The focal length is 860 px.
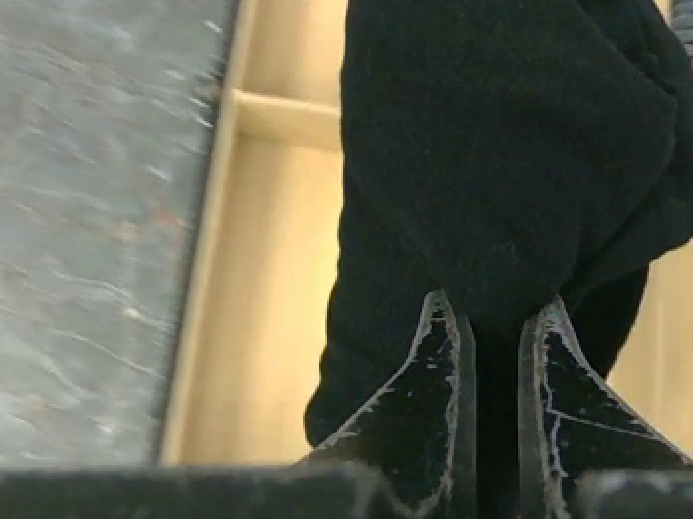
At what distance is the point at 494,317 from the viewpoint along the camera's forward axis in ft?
0.408

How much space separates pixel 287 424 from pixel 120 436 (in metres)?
0.062

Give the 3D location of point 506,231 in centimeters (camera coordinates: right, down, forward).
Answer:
(2.4, -0.4, 12.8)

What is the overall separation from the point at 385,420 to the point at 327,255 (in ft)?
0.898

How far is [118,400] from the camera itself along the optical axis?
13.93 inches

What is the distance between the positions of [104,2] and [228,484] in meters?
0.378

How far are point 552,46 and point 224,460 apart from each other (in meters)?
0.257

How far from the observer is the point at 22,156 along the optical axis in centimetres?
36.9

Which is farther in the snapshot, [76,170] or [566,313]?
[76,170]

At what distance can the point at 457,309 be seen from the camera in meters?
0.129

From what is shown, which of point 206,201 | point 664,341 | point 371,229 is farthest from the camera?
point 664,341

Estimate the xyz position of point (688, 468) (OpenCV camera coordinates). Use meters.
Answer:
(0.030, 0.018, 0.072)

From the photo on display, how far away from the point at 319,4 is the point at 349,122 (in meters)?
0.257

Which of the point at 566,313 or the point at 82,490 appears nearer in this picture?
the point at 82,490

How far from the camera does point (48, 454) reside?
1.144 ft

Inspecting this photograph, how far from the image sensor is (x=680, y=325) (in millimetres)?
355

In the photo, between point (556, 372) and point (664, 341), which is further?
point (664, 341)

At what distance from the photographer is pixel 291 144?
0.370m

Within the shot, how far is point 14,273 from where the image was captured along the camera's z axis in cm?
36.0

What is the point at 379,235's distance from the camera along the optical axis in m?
0.149

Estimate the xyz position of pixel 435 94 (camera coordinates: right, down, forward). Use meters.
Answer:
(0.014, -0.026, 0.133)

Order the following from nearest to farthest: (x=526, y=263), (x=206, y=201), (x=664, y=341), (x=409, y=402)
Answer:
(x=409, y=402), (x=526, y=263), (x=206, y=201), (x=664, y=341)

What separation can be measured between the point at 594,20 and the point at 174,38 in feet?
0.895
